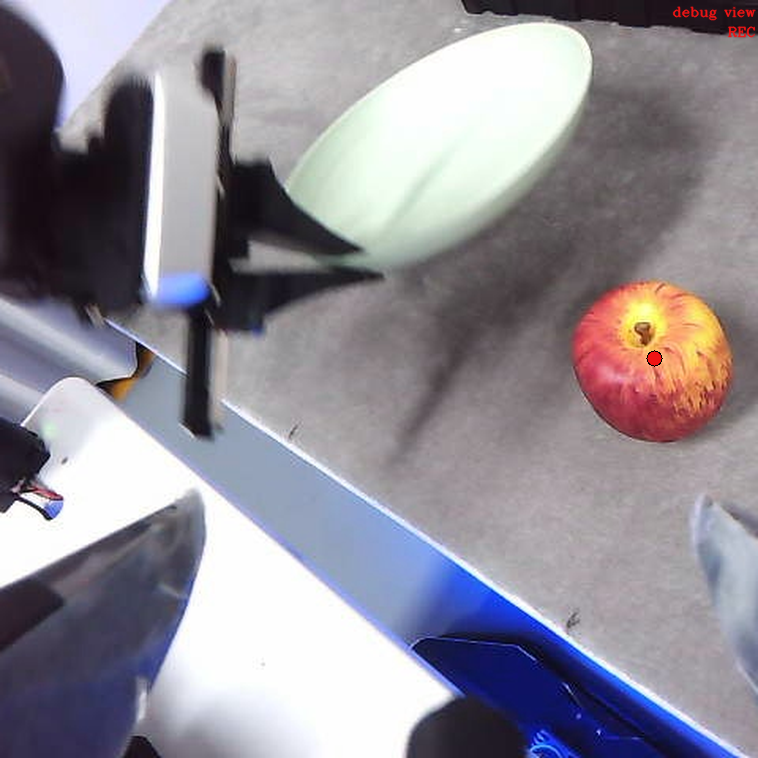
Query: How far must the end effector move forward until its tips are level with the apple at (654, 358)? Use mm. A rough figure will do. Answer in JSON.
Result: {"result_mm": 175}
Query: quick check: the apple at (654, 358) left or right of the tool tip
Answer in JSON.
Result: {"result": "right"}
